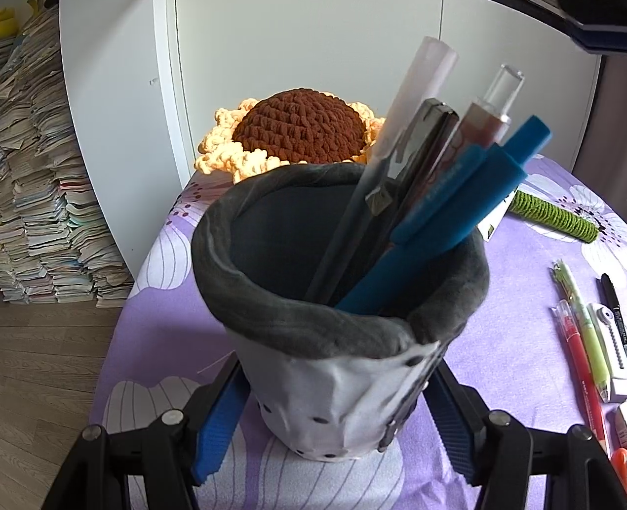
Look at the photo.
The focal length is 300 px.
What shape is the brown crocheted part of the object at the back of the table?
It is a rounded dome.
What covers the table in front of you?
A purple cloth with white flowers
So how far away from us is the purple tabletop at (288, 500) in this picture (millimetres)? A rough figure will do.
93 mm.
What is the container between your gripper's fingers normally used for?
It is used for holding pens and other writing tools.
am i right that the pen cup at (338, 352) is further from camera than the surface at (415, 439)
Nope.
